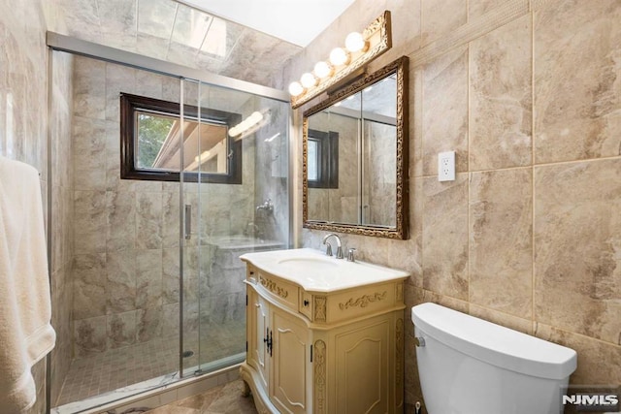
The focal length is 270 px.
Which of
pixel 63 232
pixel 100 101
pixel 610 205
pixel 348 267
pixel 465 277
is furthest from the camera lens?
pixel 100 101

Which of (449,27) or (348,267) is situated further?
(348,267)

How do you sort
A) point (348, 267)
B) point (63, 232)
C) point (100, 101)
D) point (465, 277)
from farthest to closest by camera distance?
point (100, 101) > point (63, 232) > point (348, 267) > point (465, 277)

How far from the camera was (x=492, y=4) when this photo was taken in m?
0.95

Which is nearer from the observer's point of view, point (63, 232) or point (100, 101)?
point (63, 232)

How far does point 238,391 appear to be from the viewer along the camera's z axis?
1680 millimetres

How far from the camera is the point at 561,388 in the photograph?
690 mm

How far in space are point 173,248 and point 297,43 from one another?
1.95 metres

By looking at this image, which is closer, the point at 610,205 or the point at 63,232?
the point at 610,205

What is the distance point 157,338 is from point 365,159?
7.52ft

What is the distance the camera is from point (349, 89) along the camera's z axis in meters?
1.55

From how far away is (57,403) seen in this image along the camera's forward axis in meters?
1.51

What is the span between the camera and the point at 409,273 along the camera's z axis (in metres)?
1.23

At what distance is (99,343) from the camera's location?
2129 mm

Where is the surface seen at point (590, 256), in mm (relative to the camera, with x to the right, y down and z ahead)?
(763, 135, 744)

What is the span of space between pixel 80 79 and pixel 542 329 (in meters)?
3.04

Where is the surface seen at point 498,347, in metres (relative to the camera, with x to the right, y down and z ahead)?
(0.51, 0.38, 0.74)

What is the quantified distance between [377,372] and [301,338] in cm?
36

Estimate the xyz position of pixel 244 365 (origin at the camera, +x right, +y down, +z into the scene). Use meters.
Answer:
(-0.40, 0.94, 1.62)

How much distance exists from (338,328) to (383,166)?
0.79 m

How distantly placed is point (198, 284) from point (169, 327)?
79 centimetres

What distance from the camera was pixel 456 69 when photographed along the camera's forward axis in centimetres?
106

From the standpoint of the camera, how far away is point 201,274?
1.96m
